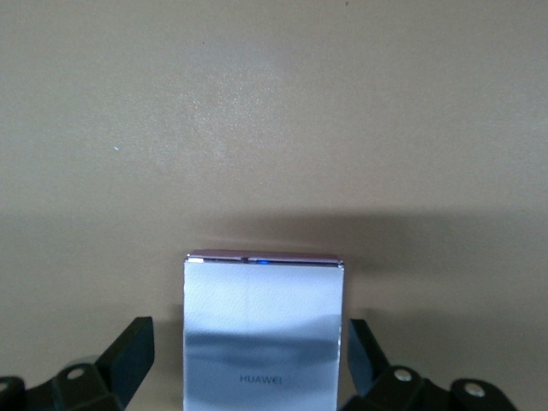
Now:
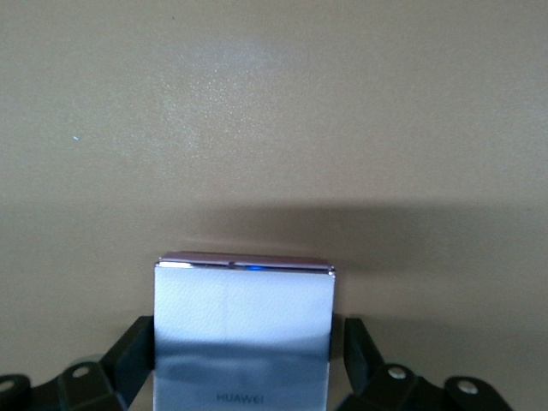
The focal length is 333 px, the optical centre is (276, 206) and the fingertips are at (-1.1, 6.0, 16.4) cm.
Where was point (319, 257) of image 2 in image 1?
[330, 253]
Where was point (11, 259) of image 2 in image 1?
[58, 256]
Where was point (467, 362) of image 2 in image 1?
[469, 352]
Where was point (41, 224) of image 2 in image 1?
[84, 225]
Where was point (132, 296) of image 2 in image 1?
[164, 289]
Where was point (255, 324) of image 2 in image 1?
[273, 313]
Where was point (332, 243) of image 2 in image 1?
[343, 241]
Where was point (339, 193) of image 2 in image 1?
[351, 197]
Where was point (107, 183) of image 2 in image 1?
[143, 188]
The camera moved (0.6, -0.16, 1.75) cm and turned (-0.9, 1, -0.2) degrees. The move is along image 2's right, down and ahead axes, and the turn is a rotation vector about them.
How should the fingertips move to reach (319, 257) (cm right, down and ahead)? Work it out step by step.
Match in image 1: (330, 253)
Lens distortion: small
Corrected for the turn = (330, 253) rotated by (0.9, -1, 0.2) degrees = (324, 248)
Disparity in y = 248 − 257 = -9 px, too small to triangulate
Estimated depth ≈ 14.8 cm
Right of the camera = (x − centre x) × depth ÷ focal length = (319 − 276) × 14.8 ÷ 333 = 1.9 cm
Down from the camera = (y − centre y) × depth ÷ focal length = (257 − 206) × 14.8 ÷ 333 = 2.3 cm
Offset = (right, down, depth) − fingertips = (1.9, 2.3, 14.8) − (-1.1, 6.0, 16.4) = (3.0, -3.7, -1.6) cm
Between the fingers? no
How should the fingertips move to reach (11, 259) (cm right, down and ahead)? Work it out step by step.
Match in image 1: (58, 256)
Lens distortion: small
Corrected for the turn = (58, 256) rotated by (0.9, -1, 0.2) degrees = (50, 250)
Disparity in x = 50 − 11 = 39 px
Pixels from centre = 50 − 276 = -226 px
Depth = (focal length × move right − pixels from centre × move ahead) ÷ disparity = (333 × 0.6 − (-226) × 1.75) ÷ 39 = (199.8 − (-395.5)) ÷ 39 = 595.3 ÷ 39 = 15.3 cm
Right of the camera = (x − centre x) × depth ÷ focal length = (11 − 276) × 15.3 ÷ 333 = -12.2 cm
Down from the camera = (y − centre y) × depth ÷ focal length = (259 − 206) × 15.3 ÷ 333 = 2.4 cm
Offset = (right, down, depth) − fingertips = (-12.2, 2.4, 15.3) − (-1.1, 6.0, 16.4) = (-11.1, -3.6, -1.1) cm
Between the fingers? no
